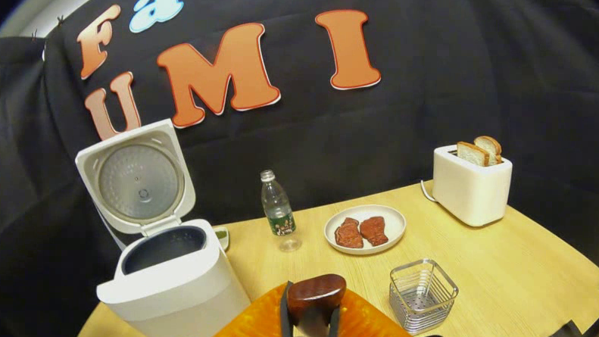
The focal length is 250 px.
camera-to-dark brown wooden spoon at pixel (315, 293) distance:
9.0 cm
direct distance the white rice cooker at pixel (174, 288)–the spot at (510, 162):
64.8 cm
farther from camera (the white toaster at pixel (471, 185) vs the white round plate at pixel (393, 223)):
the white round plate
